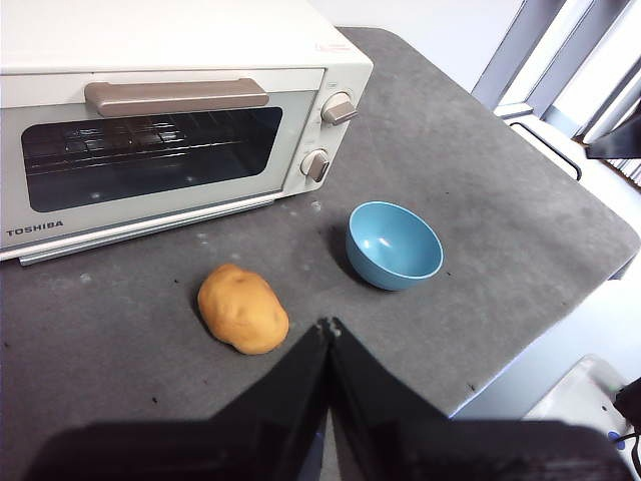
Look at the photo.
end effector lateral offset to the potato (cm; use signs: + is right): -8
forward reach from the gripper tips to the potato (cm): 25
